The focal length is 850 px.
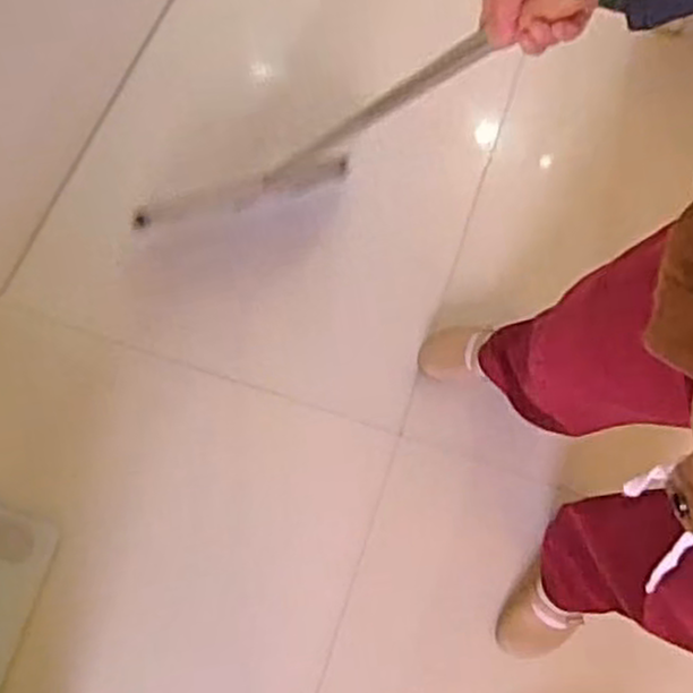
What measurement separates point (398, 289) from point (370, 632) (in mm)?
522

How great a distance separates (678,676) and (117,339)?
0.947 metres

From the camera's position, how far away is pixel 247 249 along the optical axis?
1.328 m

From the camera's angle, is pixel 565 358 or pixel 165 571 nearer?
pixel 565 358

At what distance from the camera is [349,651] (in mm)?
1237

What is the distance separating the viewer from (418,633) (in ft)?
4.046

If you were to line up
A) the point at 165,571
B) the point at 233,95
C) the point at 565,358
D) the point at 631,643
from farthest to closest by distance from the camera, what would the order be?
the point at 233,95
the point at 165,571
the point at 631,643
the point at 565,358

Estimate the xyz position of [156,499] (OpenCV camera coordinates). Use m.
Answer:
(-0.292, 0.236, 1.292)

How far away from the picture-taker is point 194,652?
1.235 meters

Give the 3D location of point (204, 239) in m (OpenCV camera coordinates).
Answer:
(-0.218, -0.162, 1.320)

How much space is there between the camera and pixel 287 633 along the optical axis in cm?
124.7

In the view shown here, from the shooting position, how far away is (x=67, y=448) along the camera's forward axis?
1.289 metres

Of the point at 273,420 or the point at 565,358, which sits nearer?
the point at 565,358

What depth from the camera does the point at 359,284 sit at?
52.40 inches

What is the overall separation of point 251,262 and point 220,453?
0.300 meters

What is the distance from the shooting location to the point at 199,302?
4.348ft

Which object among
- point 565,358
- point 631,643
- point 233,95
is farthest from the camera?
point 233,95

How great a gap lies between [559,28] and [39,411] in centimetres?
98.5

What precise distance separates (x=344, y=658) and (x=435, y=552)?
20.8cm

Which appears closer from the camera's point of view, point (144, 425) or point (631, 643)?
point (631, 643)

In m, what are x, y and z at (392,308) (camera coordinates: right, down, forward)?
(0.071, -0.057, 1.331)

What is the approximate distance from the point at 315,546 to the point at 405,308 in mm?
392

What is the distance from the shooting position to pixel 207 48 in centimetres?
148.9
